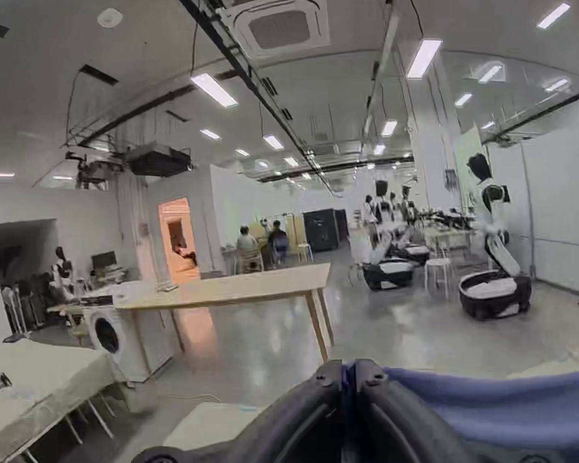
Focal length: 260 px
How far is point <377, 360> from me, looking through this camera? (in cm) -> It's 177.1 centimetres away.
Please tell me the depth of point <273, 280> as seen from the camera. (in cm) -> That's 195.6 centimetres.
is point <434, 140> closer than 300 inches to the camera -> yes
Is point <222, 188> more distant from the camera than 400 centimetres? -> yes
